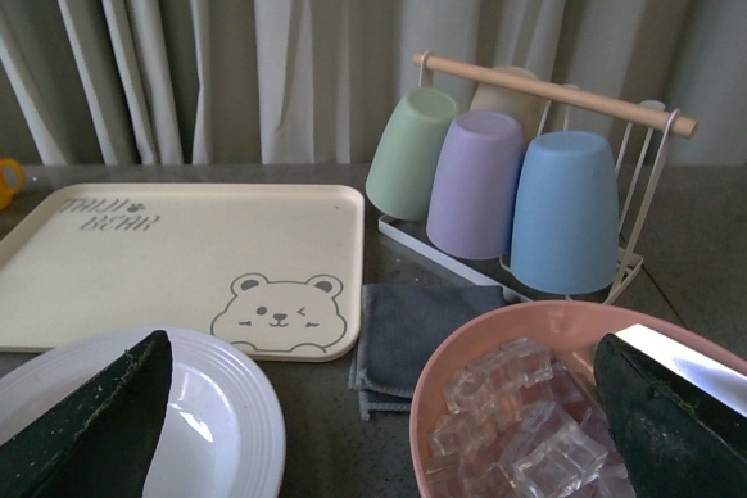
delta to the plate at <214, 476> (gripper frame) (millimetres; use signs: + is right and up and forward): [-86, -217, 119]
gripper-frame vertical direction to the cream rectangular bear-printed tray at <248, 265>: down
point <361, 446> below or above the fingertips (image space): below
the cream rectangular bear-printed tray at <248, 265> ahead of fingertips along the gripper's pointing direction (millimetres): 344
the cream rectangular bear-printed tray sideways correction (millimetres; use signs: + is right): -101
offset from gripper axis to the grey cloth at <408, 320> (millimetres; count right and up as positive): [46, -200]
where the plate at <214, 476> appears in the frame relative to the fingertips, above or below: below
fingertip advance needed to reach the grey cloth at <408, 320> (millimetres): 249
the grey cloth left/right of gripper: right
